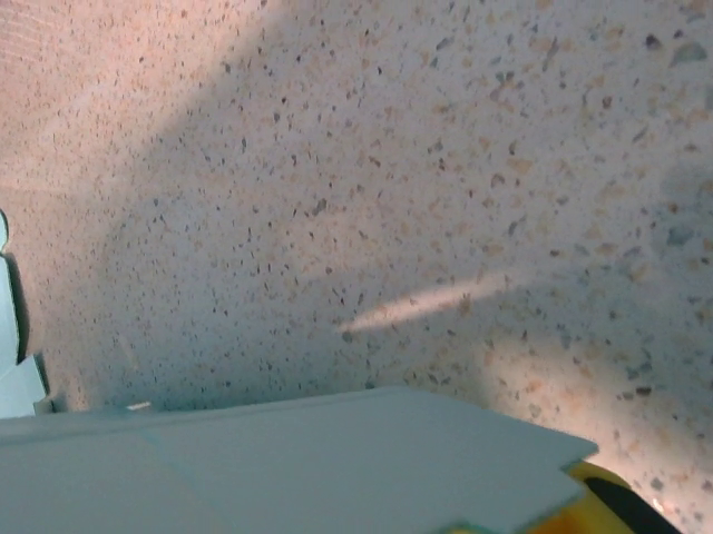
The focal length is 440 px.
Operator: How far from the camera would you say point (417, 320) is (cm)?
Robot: Roughly 12.7 cm.
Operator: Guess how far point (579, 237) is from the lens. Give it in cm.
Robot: I'd estimate 9.9 cm.
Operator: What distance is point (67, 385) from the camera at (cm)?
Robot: 31.1 cm.
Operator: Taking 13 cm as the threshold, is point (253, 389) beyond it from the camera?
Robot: yes
